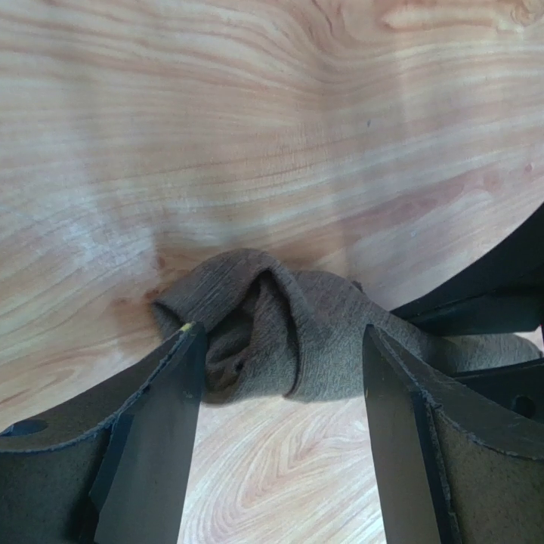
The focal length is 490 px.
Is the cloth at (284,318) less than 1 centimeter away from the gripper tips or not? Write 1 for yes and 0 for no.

0

